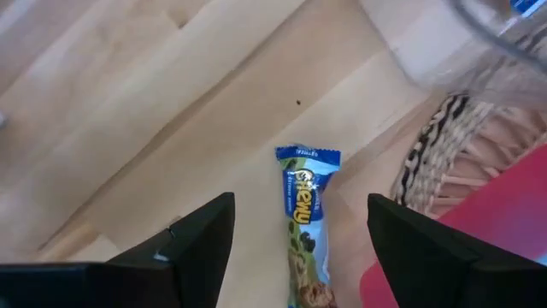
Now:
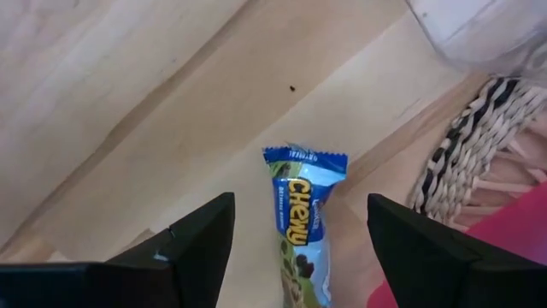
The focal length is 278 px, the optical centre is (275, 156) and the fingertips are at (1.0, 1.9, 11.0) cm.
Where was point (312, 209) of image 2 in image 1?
[313, 193]
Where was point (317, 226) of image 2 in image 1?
[318, 207]
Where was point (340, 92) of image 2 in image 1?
[334, 106]
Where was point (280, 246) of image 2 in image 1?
[288, 227]
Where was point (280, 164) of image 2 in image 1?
[289, 160]
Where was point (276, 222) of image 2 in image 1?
[285, 206]
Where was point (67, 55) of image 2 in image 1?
[130, 76]
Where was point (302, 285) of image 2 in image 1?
[306, 258]
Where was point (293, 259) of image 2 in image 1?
[299, 236]
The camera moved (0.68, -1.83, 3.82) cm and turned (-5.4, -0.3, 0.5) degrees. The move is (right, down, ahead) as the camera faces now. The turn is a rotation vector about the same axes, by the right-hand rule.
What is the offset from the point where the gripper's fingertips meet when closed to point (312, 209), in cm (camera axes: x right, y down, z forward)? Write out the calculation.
In image 1: (313, 193)
Lens distortion: small
Without the rotation = (313, 193) rotated by (5.4, 0.3, -0.5) degrees = (314, 166)
Parallax in y = 166 - 209 = -43 px
Pixels from centre = 166 - 156 = 10 px
Depth = (focal length · move down - pixels from centre · move ahead) / parallax = (278 · (-1.83) - 10 · 3.82) / (-43) = (-508.74 - 38.2) / (-43) = -546.94 / (-43) = 12.7 cm
Right of the camera = (x - centre x) · depth / focal length = (312 - 275) · 12.7 / 278 = 1.7 cm
Down from the camera = (y - centre y) · depth / focal length = (209 - 156) · 12.7 / 278 = 2.4 cm
Offset = (right, down, depth) - fingertips = (1.7, 2.4, 12.7) - (1.0, 1.9, 11.0) = (0.7, 0.5, 1.7) cm
If I closed now, would that point be between the fingertips? maybe
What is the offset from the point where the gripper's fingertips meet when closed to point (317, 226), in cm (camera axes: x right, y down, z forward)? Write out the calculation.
In image 1: (318, 207)
Lens distortion: small
Without the rotation = (318, 207) rotated by (5.4, 0.3, -0.5) degrees = (319, 180)
Parallax in y = 180 - 226 = -46 px
Pixels from centre = 180 - 156 = 24 px
Depth = (focal length · move down - pixels from centre · move ahead) / parallax = (278 · (-1.83) - 24 · 3.82) / (-46) = (-508.74 - 91.68) / (-46) = -600.42 / (-46) = 13.1 cm
Right of the camera = (x - centre x) · depth / focal length = (317 - 275) · 13.1 / 278 = 2.0 cm
Down from the camera = (y - centre y) · depth / focal length = (226 - 156) · 13.1 / 278 = 3.3 cm
Offset = (right, down, depth) - fingertips = (2.0, 3.3, 13.1) - (1.0, 1.9, 11.0) = (1.0, 1.4, 2.1) cm
If I closed now, would that point be between the fingertips? no
